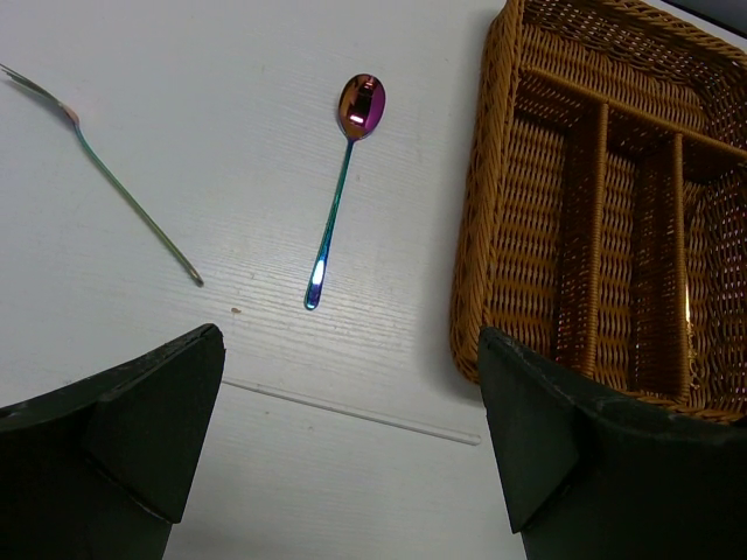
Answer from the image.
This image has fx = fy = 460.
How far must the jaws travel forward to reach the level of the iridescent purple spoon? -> 29.2 centimeters ahead.
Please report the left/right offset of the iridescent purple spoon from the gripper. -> I'd say 0.3 centimeters right.
